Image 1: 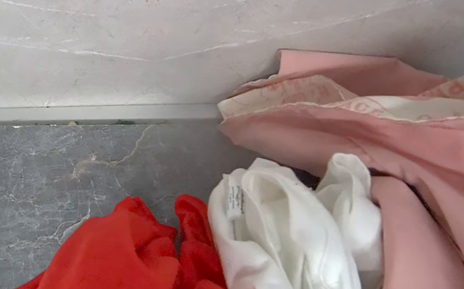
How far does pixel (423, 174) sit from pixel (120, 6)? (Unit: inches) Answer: 10.2 in
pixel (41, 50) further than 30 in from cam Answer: No
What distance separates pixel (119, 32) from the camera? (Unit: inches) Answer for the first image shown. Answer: 14.1 in
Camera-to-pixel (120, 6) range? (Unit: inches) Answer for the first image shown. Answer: 13.2 in
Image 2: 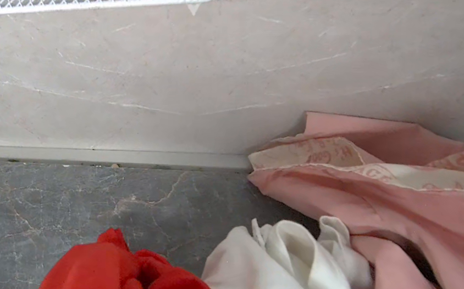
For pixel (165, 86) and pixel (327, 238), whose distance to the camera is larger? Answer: Pixel (165, 86)
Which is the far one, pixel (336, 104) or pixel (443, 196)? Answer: Pixel (336, 104)
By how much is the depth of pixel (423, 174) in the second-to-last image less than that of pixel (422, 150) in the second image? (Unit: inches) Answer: 8.6 in
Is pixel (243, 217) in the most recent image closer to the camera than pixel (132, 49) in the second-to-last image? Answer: No
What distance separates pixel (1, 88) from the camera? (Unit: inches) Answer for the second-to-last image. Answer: 15.6 in
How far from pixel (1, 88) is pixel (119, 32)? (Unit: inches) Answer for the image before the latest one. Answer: 6.9 in
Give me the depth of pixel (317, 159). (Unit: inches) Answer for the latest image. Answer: 17.6 in
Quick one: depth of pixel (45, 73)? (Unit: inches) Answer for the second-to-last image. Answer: 15.3 in
